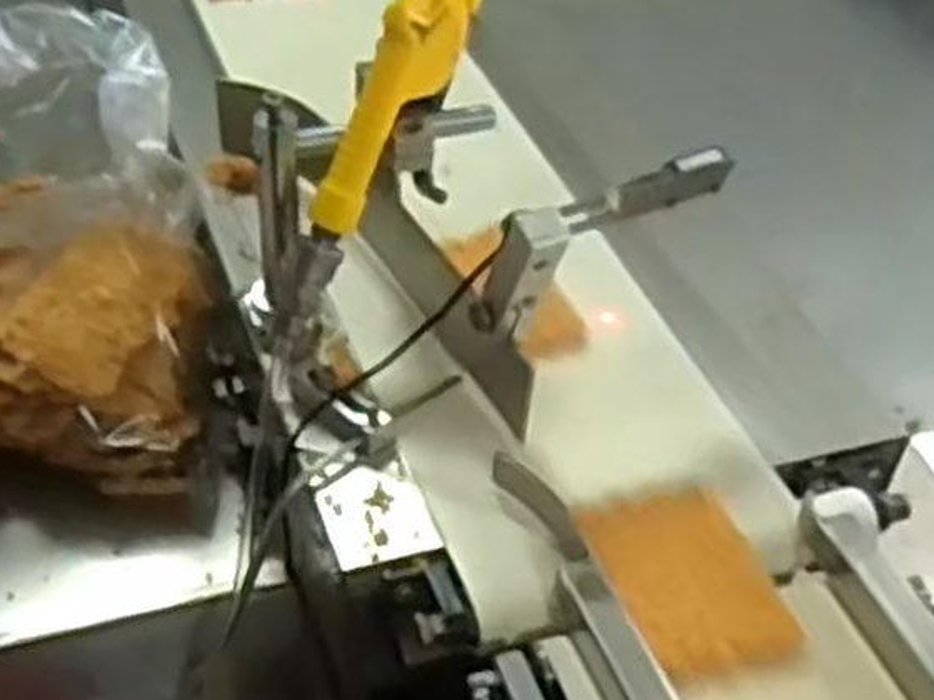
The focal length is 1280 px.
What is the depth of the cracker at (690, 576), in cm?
54.5
